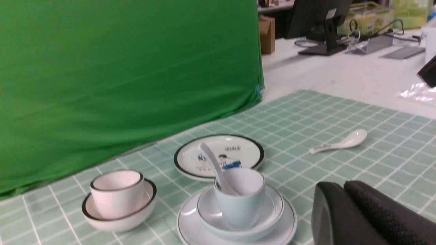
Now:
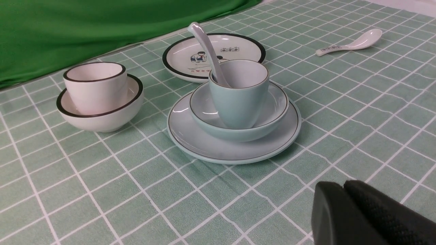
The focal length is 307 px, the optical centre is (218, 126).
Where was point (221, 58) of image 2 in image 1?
[225, 156]
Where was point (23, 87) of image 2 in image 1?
[50, 187]
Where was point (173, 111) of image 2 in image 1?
[183, 213]
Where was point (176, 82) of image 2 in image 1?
[185, 180]
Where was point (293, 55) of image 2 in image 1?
[289, 153]
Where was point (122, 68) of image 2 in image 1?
[140, 176]
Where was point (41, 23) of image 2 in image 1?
[71, 132]
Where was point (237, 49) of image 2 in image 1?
[239, 147]
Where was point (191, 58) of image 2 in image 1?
[199, 157]
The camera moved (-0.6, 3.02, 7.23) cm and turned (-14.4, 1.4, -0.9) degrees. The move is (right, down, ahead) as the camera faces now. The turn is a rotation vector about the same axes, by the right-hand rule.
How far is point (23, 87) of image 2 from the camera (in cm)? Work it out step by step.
Match in image 1: (50, 187)
Lens distortion: small
With the camera's turn undone = (50, 187) rotated by (14.4, -1.4, 0.9) degrees = (43, 107)
Disparity in x = 43 - 23 = 20 px
Pixels from centre = 43 - 218 = -175 px
Depth = (focal length * move right - pixels from centre * move ahead) / disparity = (307 * (-0.6) - (-175) * 7.23) / 20 = (-184.2 - (-1265.25)) / 20 = 1081.05 / 20 = 54.1 cm
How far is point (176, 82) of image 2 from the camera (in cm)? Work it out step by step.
Match in image 1: (185, 180)
Lens distortion: small
With the camera's turn undone = (185, 180) rotated by (14.4, -1.4, 0.9) degrees = (178, 102)
Disparity in y = 102 - 82 = 20 px
Pixels from centre = 102 - 126 = -24 px
Depth = (focal length * move down - pixels from centre * move ahead) / disparity = (307 * 3.02 - (-24) * 7.23) / 20 = (927.14 - (-173.52)) / 20 = 1100.66 / 20 = 55.0 cm
